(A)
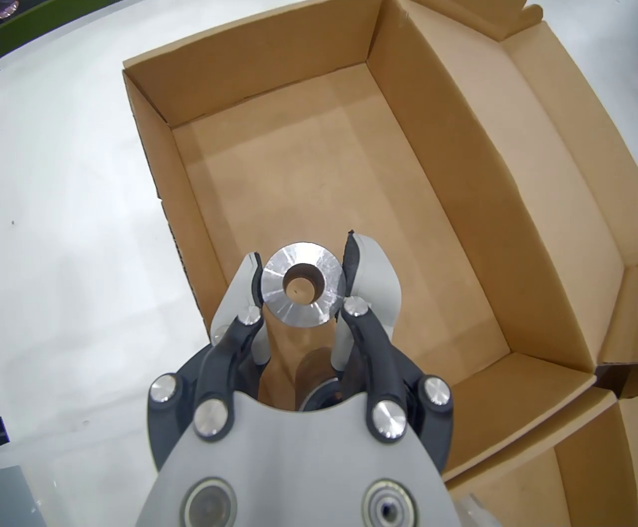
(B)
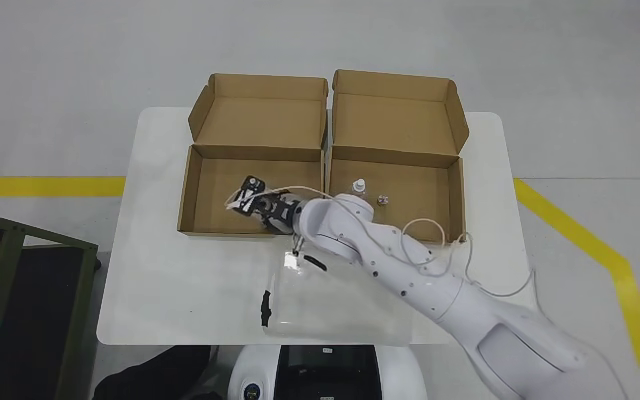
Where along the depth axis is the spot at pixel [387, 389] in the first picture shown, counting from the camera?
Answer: About 6.3cm from the camera.
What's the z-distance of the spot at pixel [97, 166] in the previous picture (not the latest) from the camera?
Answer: The depth is 21.2cm.
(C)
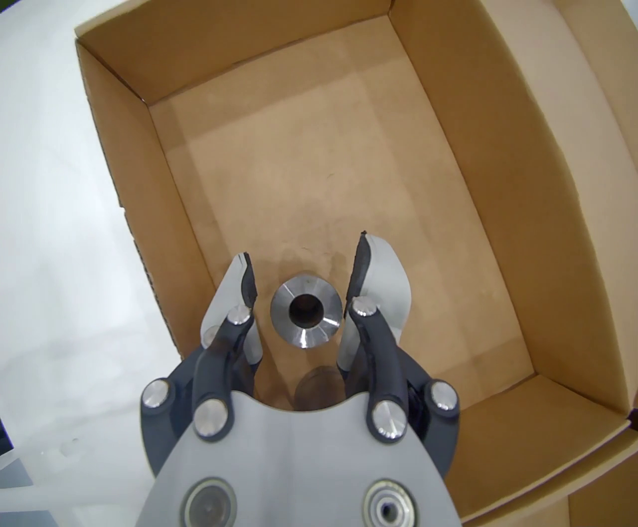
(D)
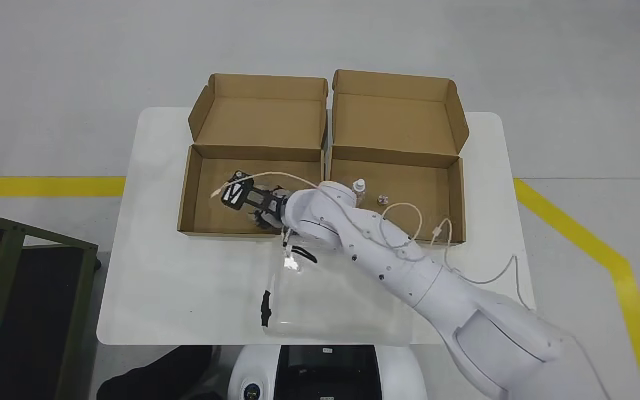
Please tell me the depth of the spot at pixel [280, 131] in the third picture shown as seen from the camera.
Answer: I'd say 17.2cm.
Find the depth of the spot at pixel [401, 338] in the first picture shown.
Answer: 19.1cm or so.
